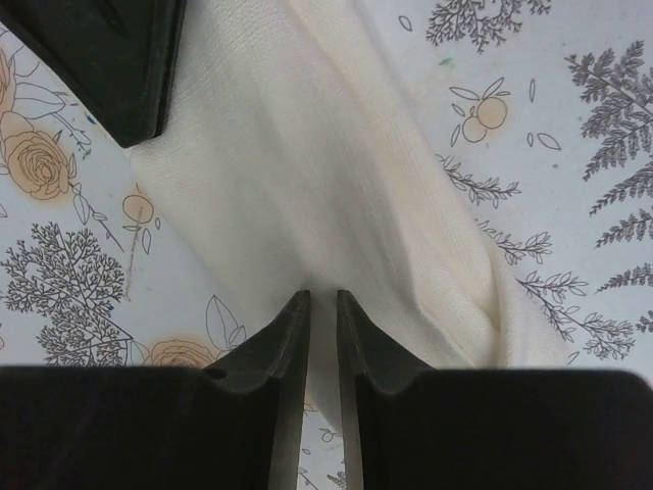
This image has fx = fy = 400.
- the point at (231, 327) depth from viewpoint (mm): 169
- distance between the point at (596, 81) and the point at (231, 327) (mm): 160
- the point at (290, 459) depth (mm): 78
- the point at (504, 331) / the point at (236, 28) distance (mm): 141
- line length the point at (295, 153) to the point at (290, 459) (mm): 93
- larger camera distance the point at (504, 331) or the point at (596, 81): point at (504, 331)
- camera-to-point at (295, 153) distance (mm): 135
